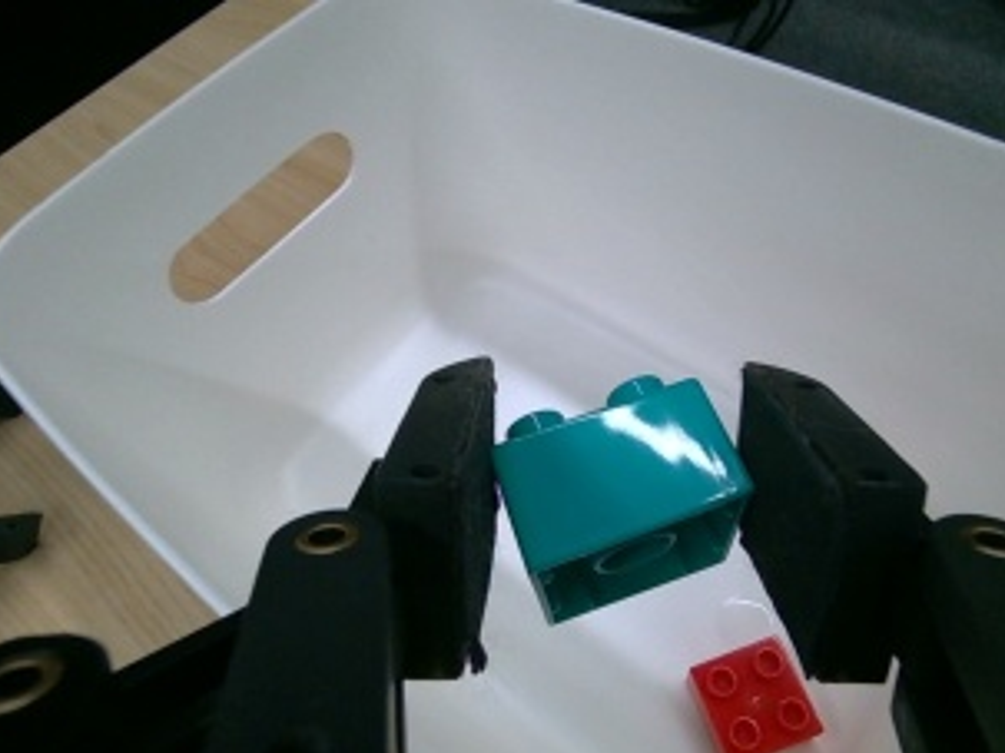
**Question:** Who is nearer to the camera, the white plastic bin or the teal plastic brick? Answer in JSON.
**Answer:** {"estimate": "teal plastic brick"}

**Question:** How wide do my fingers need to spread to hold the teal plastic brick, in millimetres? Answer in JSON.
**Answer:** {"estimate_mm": 30}

